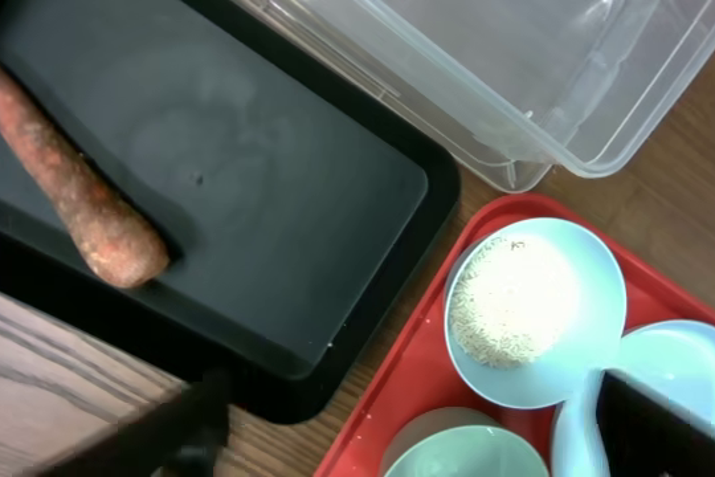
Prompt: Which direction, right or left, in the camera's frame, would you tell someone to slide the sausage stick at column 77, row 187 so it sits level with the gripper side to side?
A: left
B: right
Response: B

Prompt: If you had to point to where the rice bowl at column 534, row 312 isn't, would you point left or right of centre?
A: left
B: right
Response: A

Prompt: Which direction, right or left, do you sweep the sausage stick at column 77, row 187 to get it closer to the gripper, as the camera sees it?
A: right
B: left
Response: A

